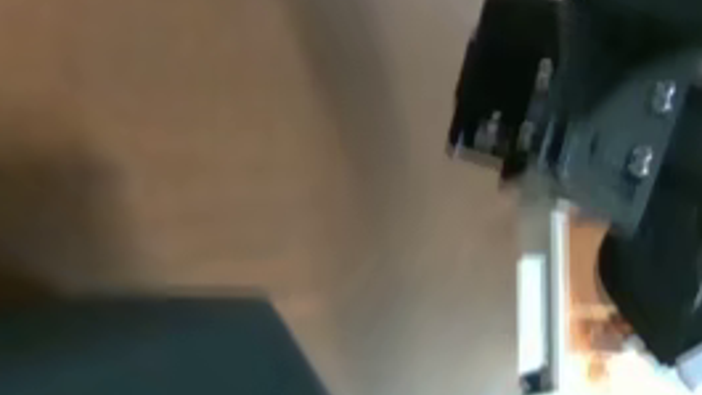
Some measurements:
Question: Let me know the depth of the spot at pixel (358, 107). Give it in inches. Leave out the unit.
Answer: 22.9

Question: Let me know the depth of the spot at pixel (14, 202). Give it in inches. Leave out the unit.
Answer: 11.6

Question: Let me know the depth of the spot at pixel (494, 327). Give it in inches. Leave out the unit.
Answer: 36.7

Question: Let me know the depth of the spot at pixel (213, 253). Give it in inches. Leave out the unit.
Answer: 16.2

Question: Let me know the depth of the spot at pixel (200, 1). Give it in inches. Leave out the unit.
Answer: 15.8

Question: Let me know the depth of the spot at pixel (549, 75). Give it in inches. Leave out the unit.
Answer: 11.4

